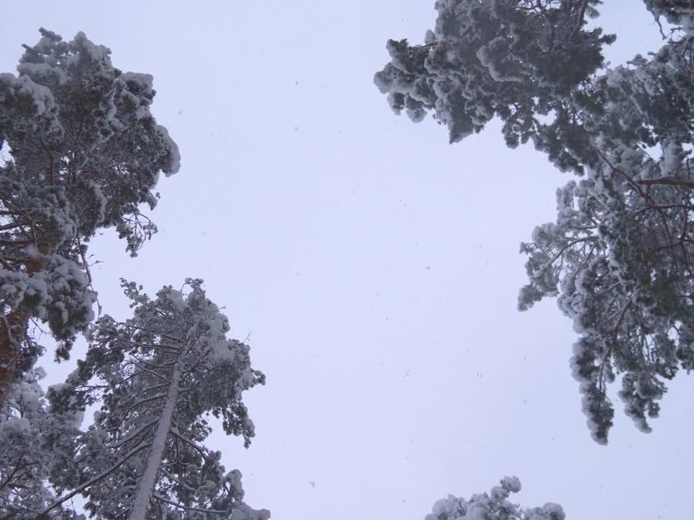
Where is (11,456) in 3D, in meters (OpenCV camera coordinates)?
(-7.71, 4.51, 10.65)

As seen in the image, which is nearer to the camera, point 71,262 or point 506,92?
point 71,262

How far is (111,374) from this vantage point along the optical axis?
12519mm

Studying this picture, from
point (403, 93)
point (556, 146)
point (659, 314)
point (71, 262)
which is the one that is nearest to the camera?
point (71, 262)

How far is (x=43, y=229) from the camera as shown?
7.13 meters

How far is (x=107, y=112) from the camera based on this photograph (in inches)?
300

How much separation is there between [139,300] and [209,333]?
3.19m

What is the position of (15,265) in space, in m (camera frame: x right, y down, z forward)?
(-5.53, 0.09, 7.73)

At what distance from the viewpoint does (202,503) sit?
36.8 feet

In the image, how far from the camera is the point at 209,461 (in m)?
11.9

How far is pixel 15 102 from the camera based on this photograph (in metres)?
6.65

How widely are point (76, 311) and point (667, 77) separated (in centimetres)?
1146

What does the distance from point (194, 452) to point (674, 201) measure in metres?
12.9

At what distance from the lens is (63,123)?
7795mm

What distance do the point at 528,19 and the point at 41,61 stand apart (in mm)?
10070

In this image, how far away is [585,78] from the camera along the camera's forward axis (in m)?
9.92

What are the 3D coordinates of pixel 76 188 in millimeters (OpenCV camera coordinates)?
(-4713, -1240, 8140)

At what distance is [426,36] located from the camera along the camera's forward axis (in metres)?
13.0

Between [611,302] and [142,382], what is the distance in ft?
39.8

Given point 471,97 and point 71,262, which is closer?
point 71,262

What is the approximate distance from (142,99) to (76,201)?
2440 mm

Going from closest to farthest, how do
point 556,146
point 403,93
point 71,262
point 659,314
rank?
1. point 71,262
2. point 659,314
3. point 556,146
4. point 403,93

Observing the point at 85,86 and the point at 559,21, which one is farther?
the point at 559,21
